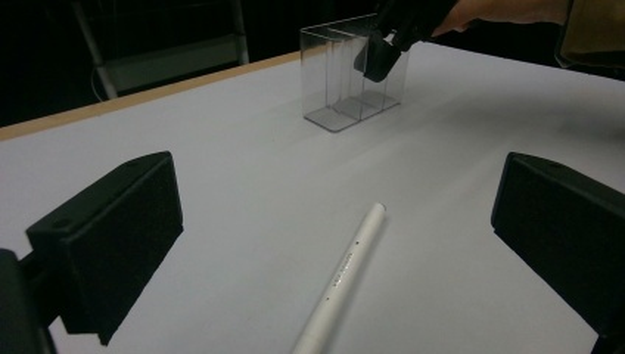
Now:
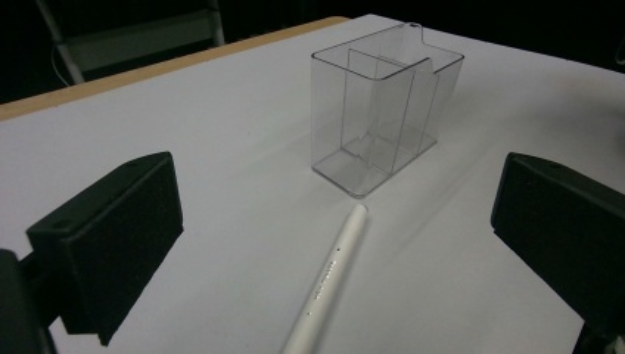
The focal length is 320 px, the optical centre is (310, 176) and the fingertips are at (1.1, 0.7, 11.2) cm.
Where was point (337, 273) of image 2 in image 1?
[355, 264]
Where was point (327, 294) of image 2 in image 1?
[346, 283]
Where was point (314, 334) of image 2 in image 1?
[332, 319]
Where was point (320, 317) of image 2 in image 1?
[338, 306]
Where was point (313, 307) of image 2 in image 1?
[332, 293]
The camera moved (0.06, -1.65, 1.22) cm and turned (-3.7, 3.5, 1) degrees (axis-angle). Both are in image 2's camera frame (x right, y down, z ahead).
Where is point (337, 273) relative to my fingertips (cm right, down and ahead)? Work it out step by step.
In image 1: (355, 264)
Lens distortion: small
Corrected for the turn = (355, 264) rotated by (3.7, -3.5, -1) degrees = (336, 241)
Disparity in y = 241 − 273 = -32 px
Pixels from centre = 241 − 176 = 65 px
Depth = (focal length × move down − pixels from centre × move ahead) / disparity = (320 × (-1.65) − 65 × 1.22) / (-32) = (-528 − 79.3) / (-32) = -607.3 / (-32) = 19.0 cm
Right of the camera = (x − centre x) × depth / focal length = (337 − 310) × 19.0 / 320 = 1.6 cm
Down from the camera = (y − centre y) × depth / focal length = (273 − 176) × 19.0 / 320 = 5.8 cm
From the fingertips = (right, down, depth) − fingertips = (1.6, 5.8, 19.0) − (1.1, 0.7, 11.2) = (0.5, 5.1, 7.8) cm
Between the fingers? no
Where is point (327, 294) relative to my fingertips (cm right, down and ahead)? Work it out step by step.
In image 1: (346, 283)
Lens distortion: small
Corrected for the turn = (346, 283) rotated by (3.7, -3.5, -1) degrees = (327, 260)
Disparity in y = 260 − 294 = -34 px
Pixels from centre = 260 − 176 = 84 px
Depth = (focal length × move down − pixels from centre × move ahead) / disparity = (320 × (-1.65) − 84 × 1.22) / (-34) = (-528 − 102.48) / (-34) = -630.48 / (-34) = 18.5 cm
Right of the camera = (x − centre x) × depth / focal length = (327 − 310) × 18.5 / 320 = 1.0 cm
Down from the camera = (y − centre y) × depth / focal length = (294 − 176) × 18.5 / 320 = 6.8 cm
From the fingertips = (right, down, depth) − fingertips = (1.0, 6.8, 18.5) − (1.1, 0.7, 11.2) = (-0.1, 6.1, 7.3) cm
Between the fingers? no
